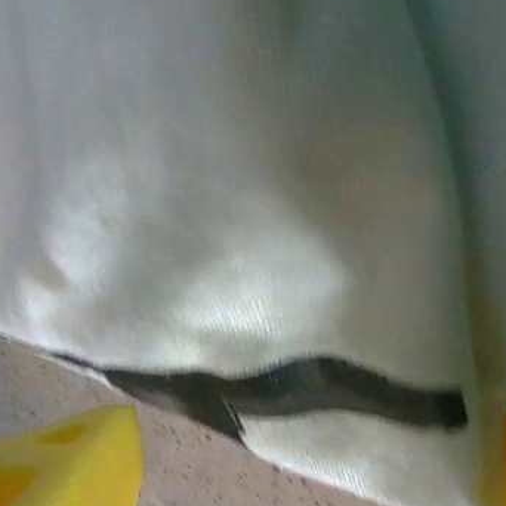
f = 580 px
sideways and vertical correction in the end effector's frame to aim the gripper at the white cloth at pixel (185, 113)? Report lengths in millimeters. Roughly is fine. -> Left 20 millimetres, up 47 millimetres.
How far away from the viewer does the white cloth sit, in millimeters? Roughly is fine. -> 89 millimetres.
